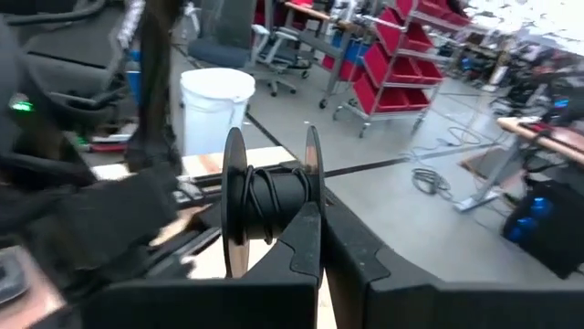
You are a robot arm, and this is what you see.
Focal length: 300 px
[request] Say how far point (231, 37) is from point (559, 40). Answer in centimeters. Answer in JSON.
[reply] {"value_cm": 459}
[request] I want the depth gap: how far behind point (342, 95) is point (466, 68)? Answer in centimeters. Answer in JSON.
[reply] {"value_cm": 158}
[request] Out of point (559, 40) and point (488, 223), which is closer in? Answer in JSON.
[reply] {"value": "point (488, 223)"}
